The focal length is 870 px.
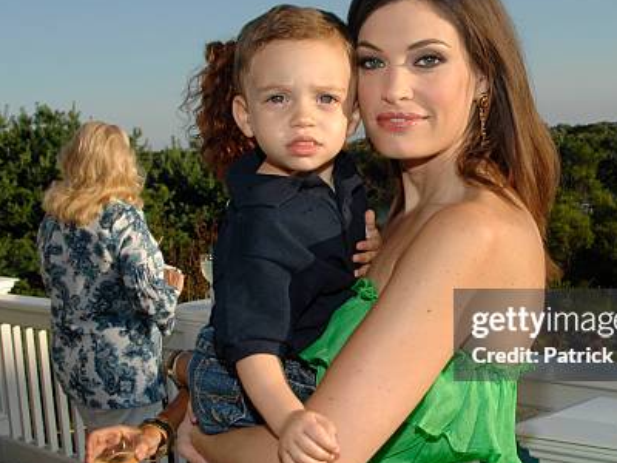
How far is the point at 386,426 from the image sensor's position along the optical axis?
1139 millimetres

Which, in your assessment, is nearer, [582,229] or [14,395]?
[14,395]

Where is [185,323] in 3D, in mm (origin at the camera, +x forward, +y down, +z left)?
(3604, 375, 499)

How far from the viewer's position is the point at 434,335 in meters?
1.15

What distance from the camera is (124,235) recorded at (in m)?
3.23

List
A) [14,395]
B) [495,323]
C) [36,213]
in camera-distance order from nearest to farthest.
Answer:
[495,323] → [14,395] → [36,213]

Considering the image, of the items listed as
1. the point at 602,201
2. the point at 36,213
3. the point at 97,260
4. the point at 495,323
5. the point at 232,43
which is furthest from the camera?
the point at 602,201

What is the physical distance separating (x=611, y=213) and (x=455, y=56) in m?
39.0

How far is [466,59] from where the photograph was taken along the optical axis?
132 centimetres

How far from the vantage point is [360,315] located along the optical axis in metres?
1.29

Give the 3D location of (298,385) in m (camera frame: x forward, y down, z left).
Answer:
(1.32, 0.23, 0.01)

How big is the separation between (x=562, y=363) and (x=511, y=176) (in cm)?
139

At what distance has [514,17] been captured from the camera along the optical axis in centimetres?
139

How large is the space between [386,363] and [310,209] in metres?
0.31

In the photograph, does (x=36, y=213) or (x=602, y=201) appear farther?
(x=602, y=201)

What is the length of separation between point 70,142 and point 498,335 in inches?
99.0

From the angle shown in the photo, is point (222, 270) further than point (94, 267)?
No

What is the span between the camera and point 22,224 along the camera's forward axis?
19653mm

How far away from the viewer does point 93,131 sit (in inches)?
131

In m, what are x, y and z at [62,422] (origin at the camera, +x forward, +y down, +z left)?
(4.54, 0.97, 1.25)

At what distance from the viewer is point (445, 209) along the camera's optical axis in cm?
124

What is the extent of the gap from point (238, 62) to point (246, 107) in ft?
0.25

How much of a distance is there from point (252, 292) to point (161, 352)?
7.99 ft
